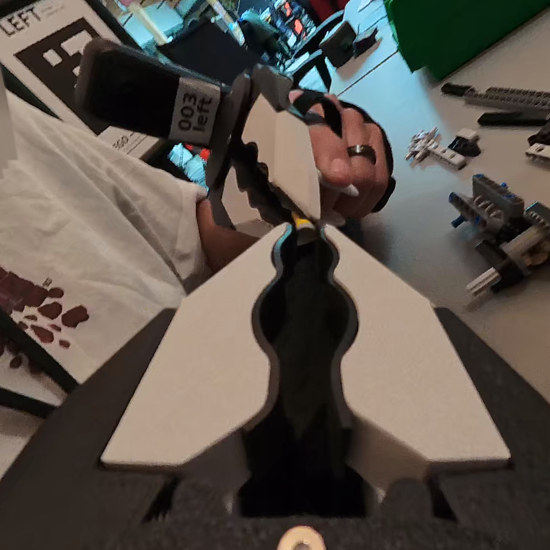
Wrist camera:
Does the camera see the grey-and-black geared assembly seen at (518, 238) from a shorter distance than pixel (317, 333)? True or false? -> True
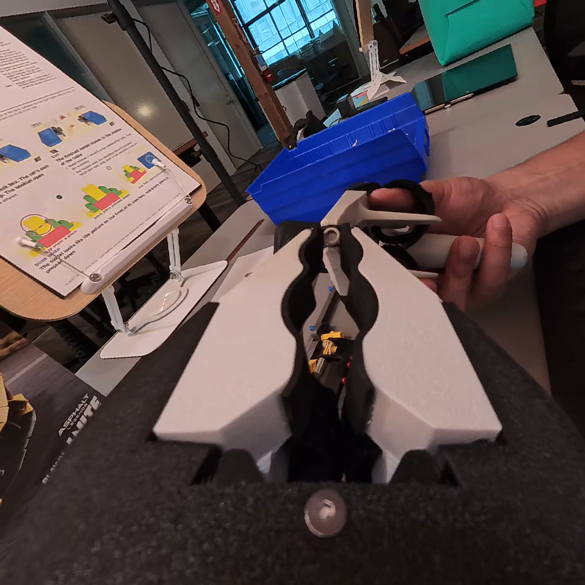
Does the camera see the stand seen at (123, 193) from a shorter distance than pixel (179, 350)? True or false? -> False
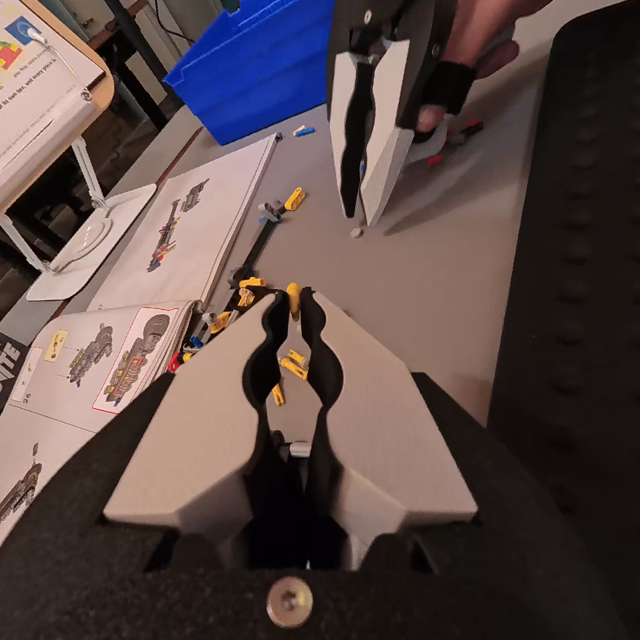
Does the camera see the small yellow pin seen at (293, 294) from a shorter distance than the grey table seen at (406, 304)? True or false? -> True
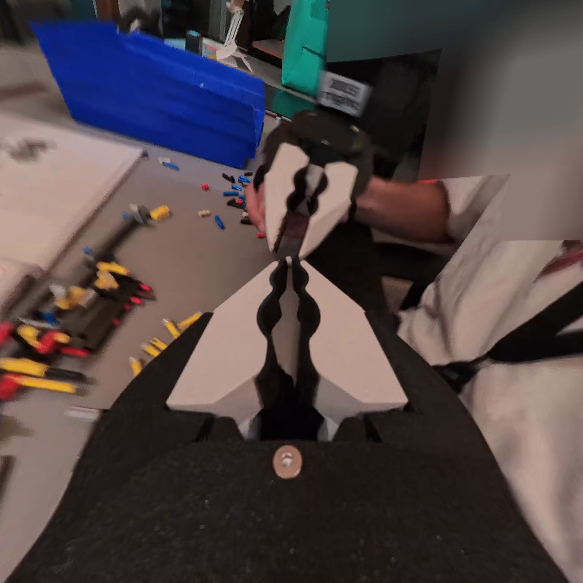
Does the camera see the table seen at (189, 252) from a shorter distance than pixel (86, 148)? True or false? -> True
